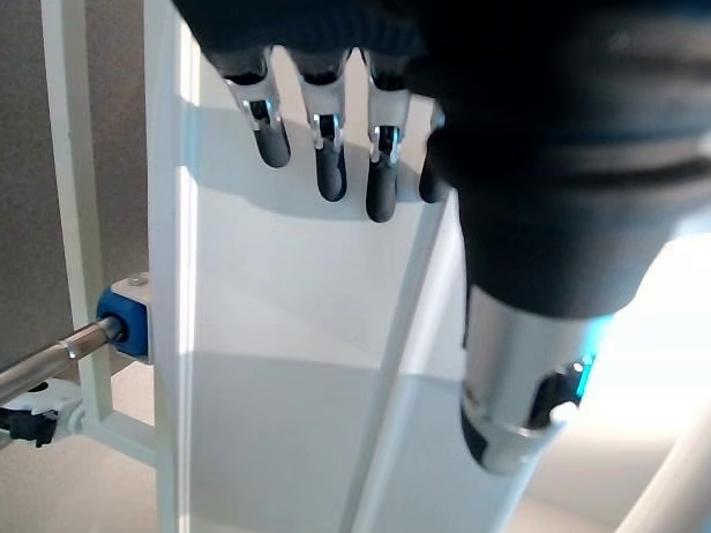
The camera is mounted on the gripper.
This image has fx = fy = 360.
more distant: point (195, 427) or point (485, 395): point (195, 427)
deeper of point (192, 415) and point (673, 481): point (192, 415)
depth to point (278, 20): 70 millimeters
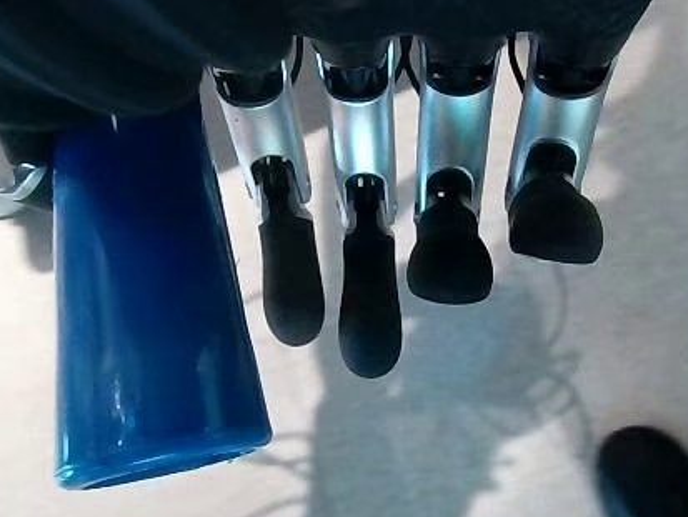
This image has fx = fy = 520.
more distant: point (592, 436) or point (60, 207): point (592, 436)
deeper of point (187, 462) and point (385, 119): point (385, 119)
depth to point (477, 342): 400 millimeters
